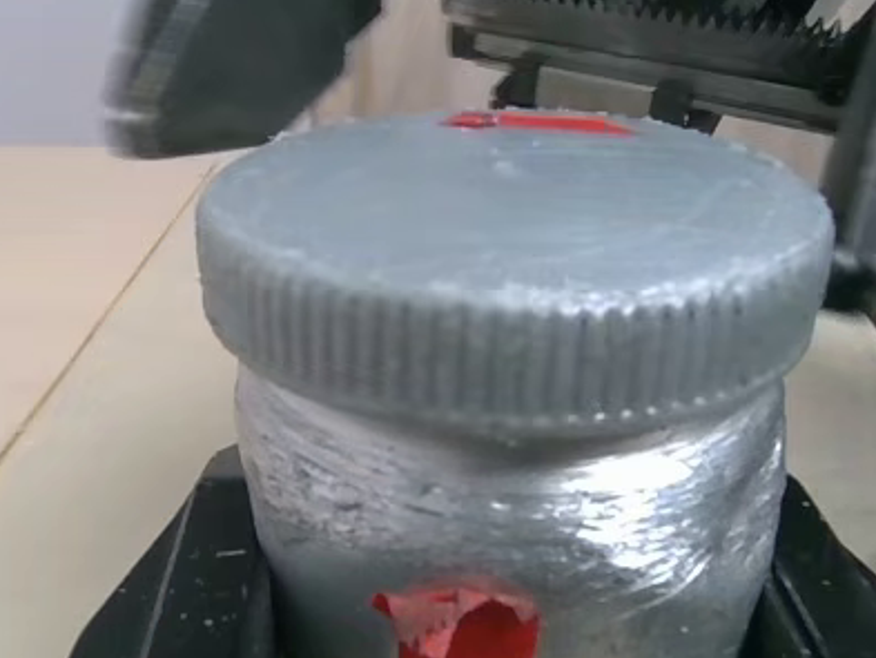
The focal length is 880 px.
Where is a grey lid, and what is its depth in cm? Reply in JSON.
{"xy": [502, 275], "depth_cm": 5.2}
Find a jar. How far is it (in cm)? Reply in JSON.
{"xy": [591, 440], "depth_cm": 5.4}
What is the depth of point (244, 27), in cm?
8.9
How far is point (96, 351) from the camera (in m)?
0.37
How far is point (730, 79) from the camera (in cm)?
11.9
